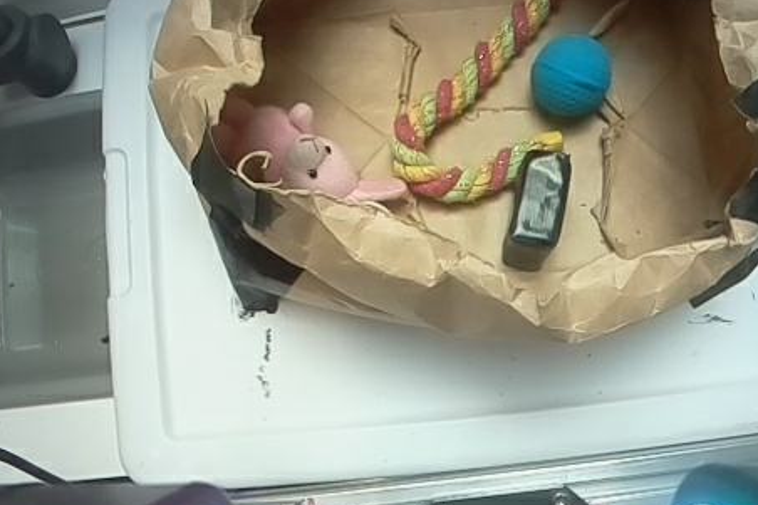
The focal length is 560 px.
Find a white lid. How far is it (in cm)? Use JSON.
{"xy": [487, 388], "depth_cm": 28.3}
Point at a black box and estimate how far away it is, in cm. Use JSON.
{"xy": [537, 208], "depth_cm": 26.5}
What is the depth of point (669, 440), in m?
0.285
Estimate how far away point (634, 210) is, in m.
0.290
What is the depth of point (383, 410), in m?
0.280
